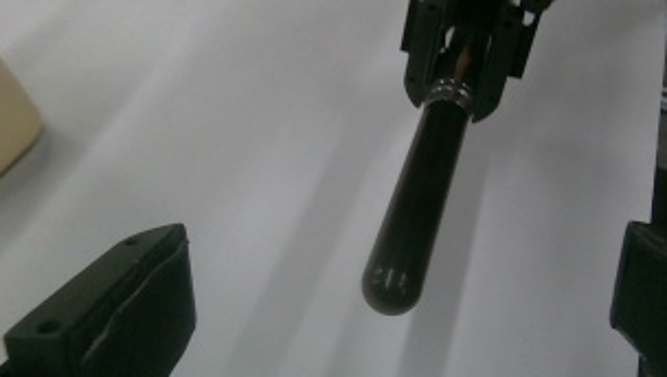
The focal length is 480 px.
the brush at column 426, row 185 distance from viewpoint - 5.5in.
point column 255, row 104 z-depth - 10.3in.
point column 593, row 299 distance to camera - 7.7in.
